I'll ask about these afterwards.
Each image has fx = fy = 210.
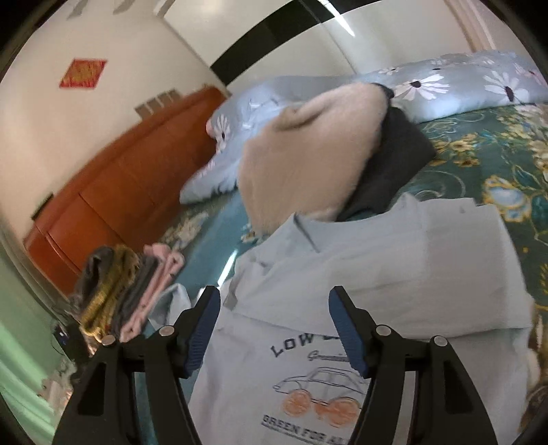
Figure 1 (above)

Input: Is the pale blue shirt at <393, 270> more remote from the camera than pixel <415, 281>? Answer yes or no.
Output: Yes
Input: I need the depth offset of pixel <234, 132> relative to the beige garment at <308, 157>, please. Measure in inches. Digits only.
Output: 26.8
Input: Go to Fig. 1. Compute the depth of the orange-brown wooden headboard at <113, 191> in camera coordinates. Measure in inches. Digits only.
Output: 32.6
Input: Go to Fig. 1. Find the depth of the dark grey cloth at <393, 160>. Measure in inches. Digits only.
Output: 10.5
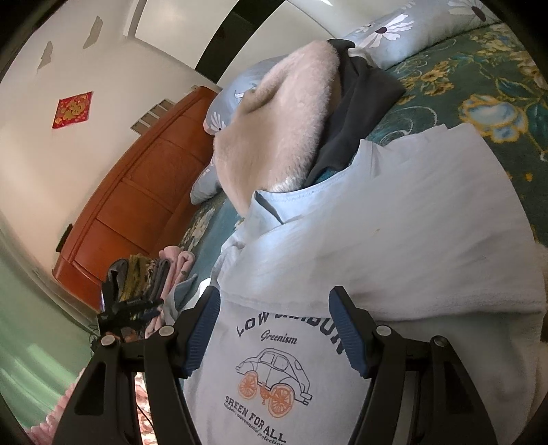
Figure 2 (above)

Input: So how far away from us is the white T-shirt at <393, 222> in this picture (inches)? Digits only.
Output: 4.8
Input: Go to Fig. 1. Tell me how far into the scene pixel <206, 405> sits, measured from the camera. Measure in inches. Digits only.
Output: 7.1
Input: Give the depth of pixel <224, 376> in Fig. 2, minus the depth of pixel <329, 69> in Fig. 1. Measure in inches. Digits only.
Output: -39.8
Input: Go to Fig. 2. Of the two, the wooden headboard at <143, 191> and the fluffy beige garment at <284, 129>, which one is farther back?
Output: wooden headboard
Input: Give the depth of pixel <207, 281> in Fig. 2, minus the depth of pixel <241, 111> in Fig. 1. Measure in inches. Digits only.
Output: -21.8
